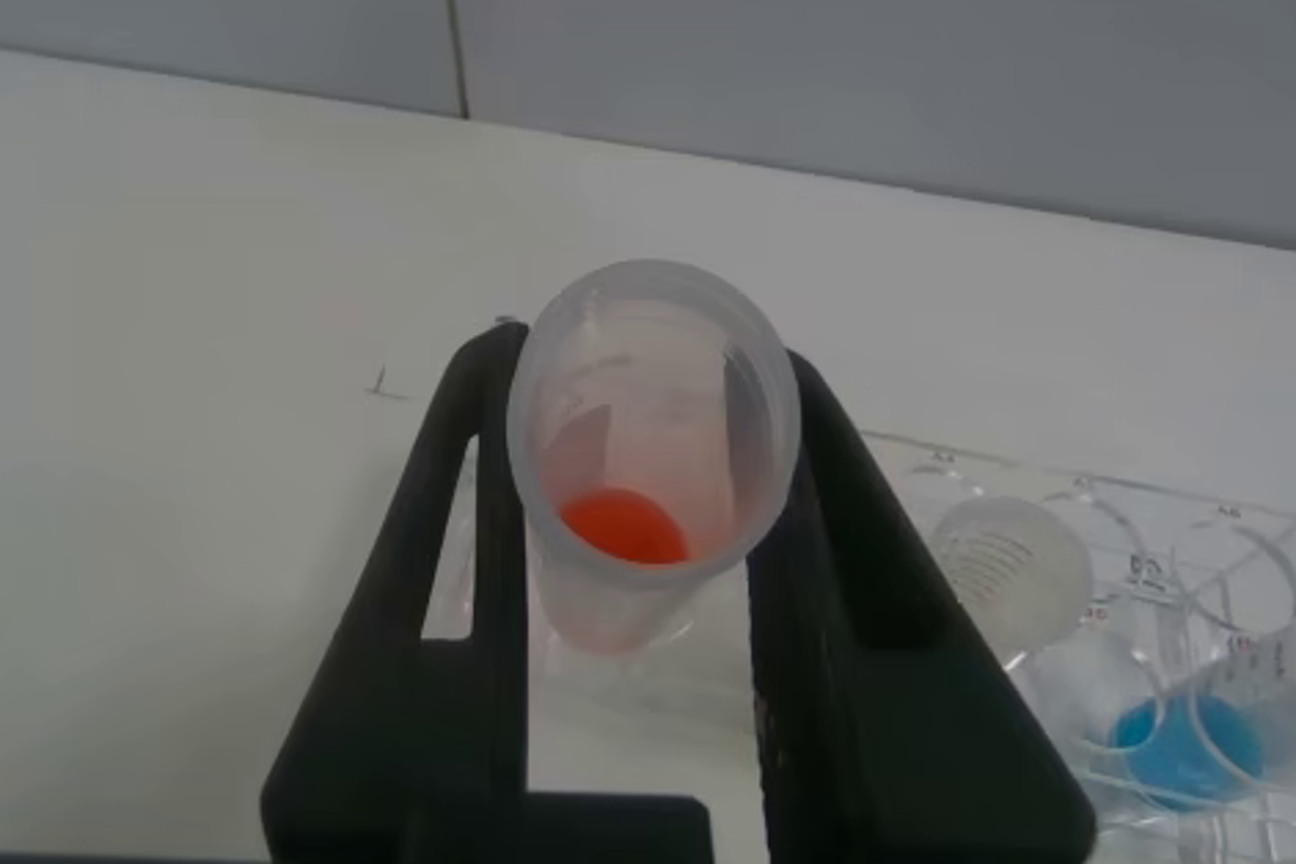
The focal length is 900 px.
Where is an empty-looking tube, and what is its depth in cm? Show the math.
Location: (1011, 568)
Edge pixels: (978, 498), (1061, 637)
Apparent size = √((1061 - 978)² + (637 - 498)²) = 162 px
Real size ≈ 3.2 cm
Distance = focal length × real size / apparent size = 900 × 3.2 / 162 = 17.8 cm
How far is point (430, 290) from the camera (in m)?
0.379
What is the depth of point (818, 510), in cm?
9.5
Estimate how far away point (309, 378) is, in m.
0.358
